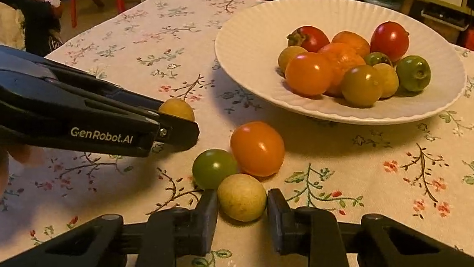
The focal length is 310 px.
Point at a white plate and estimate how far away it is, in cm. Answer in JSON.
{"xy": [256, 29], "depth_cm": 28.5}
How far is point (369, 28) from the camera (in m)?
0.293
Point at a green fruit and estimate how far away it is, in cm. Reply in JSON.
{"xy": [213, 168], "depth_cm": 17.5}
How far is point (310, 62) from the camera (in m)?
0.203
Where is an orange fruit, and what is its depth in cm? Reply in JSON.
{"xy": [257, 148], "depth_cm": 18.1}
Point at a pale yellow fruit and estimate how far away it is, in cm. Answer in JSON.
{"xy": [242, 196], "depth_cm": 14.0}
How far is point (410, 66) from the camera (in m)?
0.196
